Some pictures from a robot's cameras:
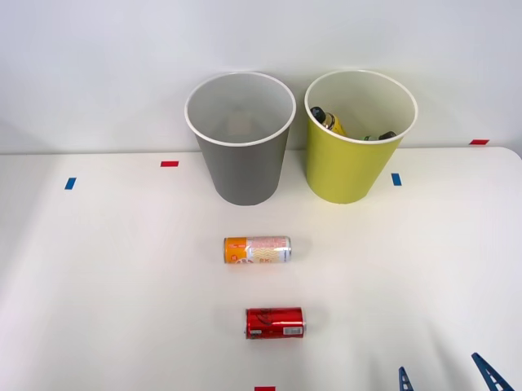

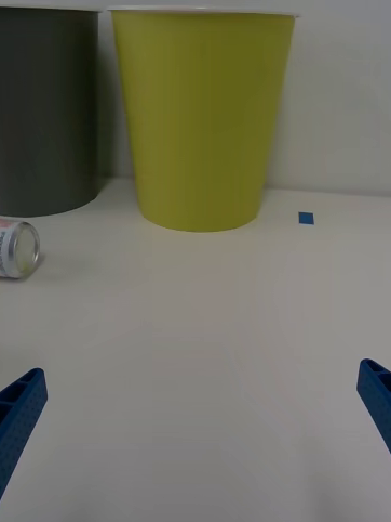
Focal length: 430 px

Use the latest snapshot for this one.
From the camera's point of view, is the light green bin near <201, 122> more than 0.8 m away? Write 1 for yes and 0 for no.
0
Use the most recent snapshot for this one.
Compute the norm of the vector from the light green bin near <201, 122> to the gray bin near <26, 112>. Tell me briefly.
Estimated: 0.193 m.
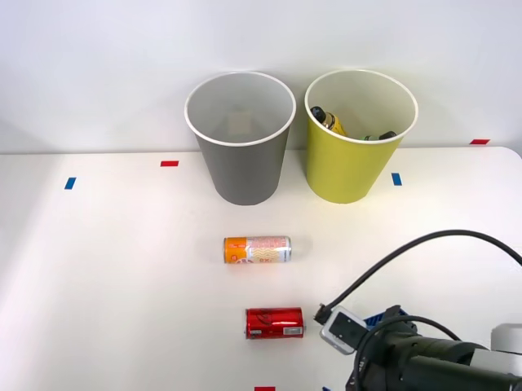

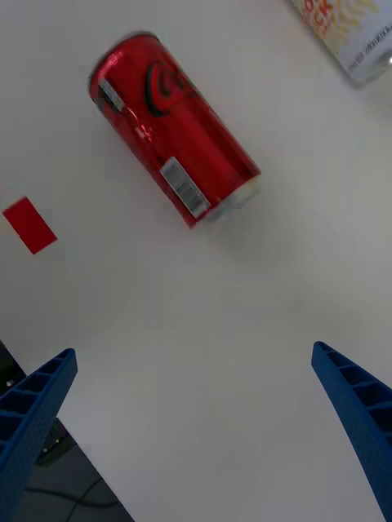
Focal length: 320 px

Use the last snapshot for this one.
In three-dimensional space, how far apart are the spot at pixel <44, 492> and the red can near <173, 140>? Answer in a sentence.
That's roughly 1.254 m.
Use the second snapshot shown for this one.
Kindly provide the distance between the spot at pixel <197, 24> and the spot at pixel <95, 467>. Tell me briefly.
Estimated: 0.357 m.
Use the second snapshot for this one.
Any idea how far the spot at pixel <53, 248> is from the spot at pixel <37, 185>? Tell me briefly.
Around 0.101 m.
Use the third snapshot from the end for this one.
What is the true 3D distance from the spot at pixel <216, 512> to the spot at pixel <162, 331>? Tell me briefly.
~0.148 m
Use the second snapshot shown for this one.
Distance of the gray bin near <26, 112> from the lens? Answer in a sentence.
I'd estimate 0.458 m.
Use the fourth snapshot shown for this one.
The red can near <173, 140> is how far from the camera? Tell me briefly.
About 0.164 m.
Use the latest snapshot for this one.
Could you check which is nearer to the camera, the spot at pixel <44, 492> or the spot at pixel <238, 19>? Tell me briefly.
The spot at pixel <238, 19>.
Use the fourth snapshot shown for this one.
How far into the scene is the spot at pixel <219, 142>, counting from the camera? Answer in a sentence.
It's roughly 0.166 m from the lens.
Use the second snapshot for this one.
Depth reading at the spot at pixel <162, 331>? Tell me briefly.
Estimated at 0.340 m.
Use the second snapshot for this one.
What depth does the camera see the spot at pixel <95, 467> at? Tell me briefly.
Somewhere near 0.236 m.
